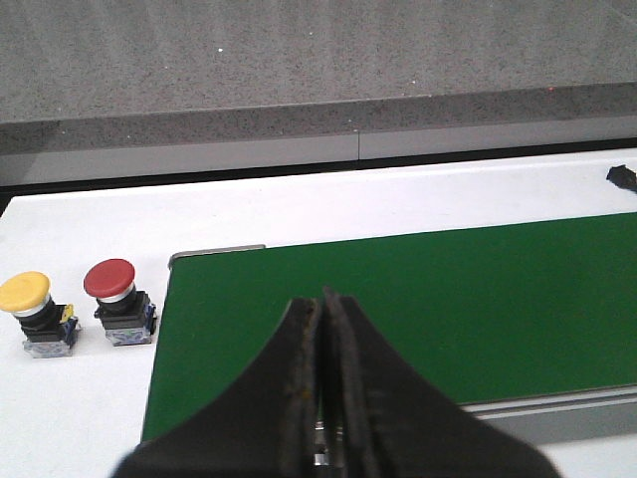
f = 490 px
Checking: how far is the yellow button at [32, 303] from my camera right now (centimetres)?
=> 37.3
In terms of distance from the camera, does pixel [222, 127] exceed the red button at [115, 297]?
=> Yes
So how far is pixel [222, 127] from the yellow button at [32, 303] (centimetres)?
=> 26.3
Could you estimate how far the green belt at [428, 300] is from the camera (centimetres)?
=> 36.0
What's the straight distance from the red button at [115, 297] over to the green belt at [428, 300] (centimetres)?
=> 23.9
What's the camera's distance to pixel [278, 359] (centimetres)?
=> 8.7
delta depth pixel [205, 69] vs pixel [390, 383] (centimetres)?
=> 52.2
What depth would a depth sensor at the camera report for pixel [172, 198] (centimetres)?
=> 57.1
